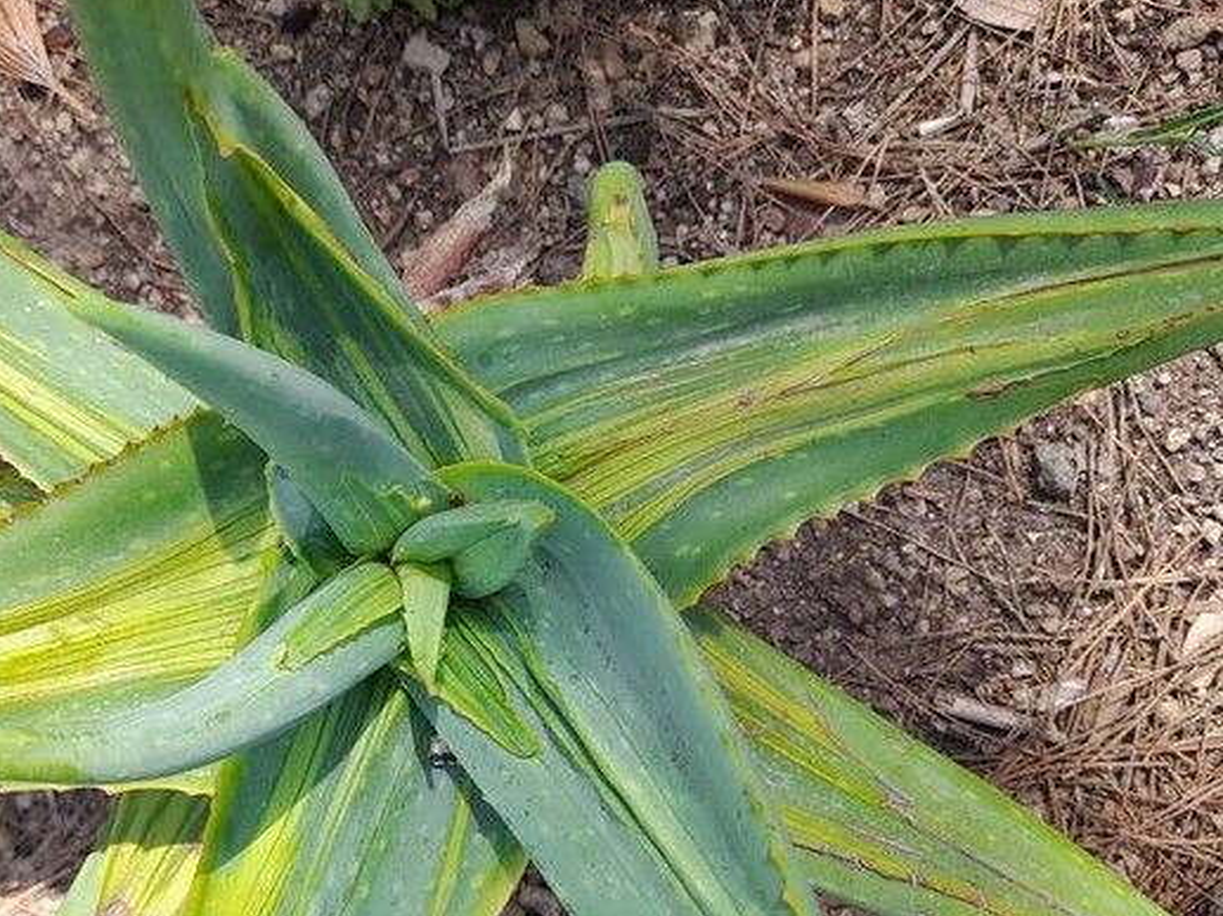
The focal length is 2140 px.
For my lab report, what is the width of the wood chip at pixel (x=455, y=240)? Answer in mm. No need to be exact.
Around 24 mm

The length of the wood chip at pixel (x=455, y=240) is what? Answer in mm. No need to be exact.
Around 91 mm

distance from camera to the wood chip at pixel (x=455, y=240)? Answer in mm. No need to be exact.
Around 1171 mm

